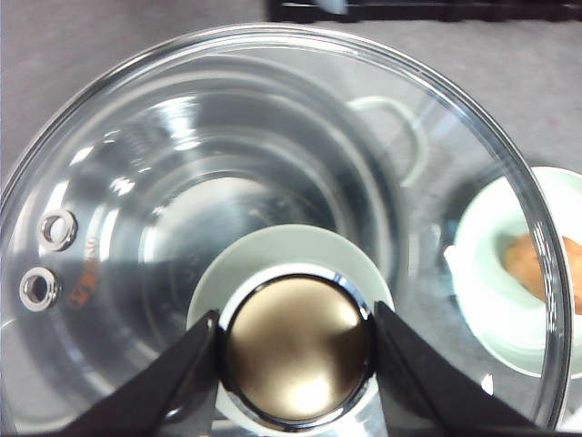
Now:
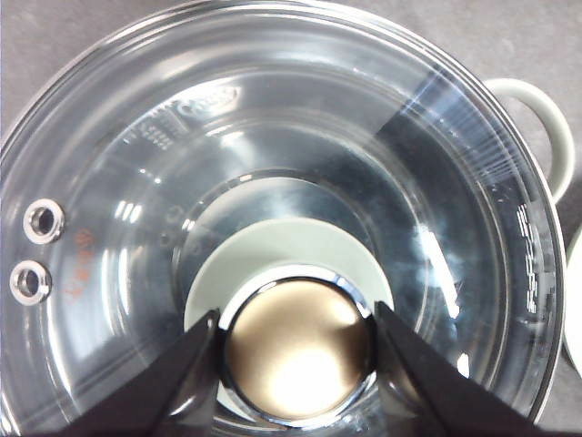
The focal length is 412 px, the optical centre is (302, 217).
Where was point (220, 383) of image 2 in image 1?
moved
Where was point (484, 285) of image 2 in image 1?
[371, 234]
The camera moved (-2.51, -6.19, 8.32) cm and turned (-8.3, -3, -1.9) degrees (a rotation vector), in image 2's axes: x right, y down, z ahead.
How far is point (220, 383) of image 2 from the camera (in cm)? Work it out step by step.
In image 1: it moved, so can't triangulate
Depth ~ 11.7 cm
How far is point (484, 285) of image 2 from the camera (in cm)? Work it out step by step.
In image 1: (371, 234)
Lens distortion: small
Corrected for the turn = (371, 234) rotated by (8.3, 3, 1.9) degrees = (394, 177)
Parallax in y = 177 - 285 = -108 px
Pixels from centre = 177 - 217 = -40 px
Depth = (focal length * move down - pixels from centre * move ahead) / parallax = (412 * (-6.19) - (-40) * 8.32) / (-108) = (-2550.28 - (-332.8)) / (-108) = -2217.48 / (-108) = 20.5 cm
